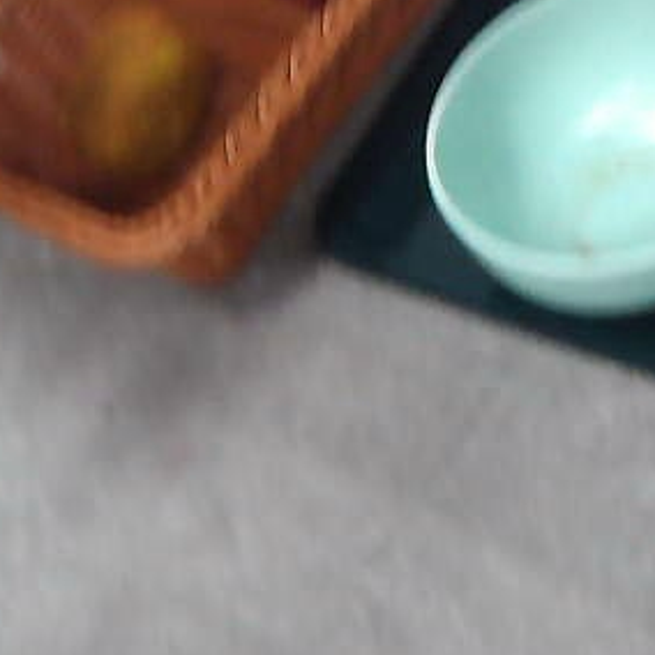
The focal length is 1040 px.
Width-wise, the ochre-brown fruit comes in at 54 millimeters.
The picture puts the wicker basket at a depth of 377 millimeters.
The depth at the bowl is 385 millimeters.
